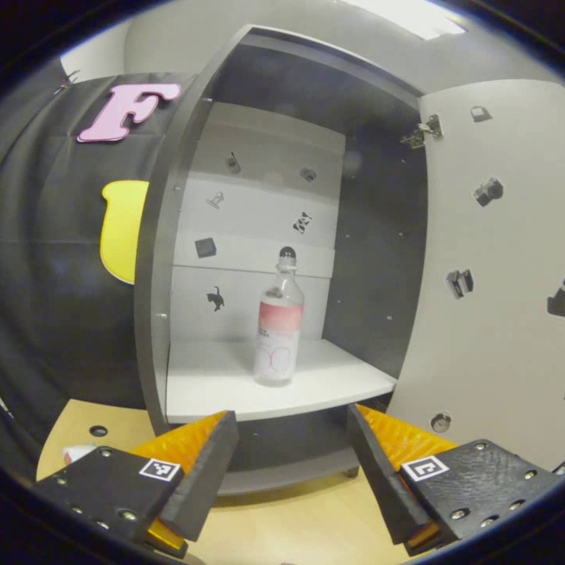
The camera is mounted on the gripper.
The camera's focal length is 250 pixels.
how wide the bottle located at (x=281, y=303) is?
Answer:
2.5 centimetres
What's the camera depth reading for the bottle located at (x=281, y=303)?
Answer:
14.0 centimetres
